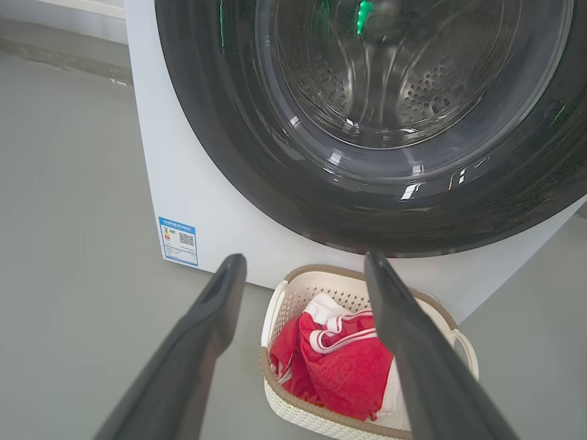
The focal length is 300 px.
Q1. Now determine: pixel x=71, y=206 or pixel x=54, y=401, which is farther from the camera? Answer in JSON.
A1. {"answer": "pixel x=71, y=206"}

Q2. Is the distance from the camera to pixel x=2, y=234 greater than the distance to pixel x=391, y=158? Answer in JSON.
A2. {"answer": true}

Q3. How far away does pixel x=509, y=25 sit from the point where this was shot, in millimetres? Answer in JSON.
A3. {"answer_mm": 294}

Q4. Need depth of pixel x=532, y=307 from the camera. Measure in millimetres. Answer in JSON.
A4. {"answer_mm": 775}

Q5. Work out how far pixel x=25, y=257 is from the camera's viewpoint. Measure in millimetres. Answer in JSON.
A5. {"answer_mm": 520}

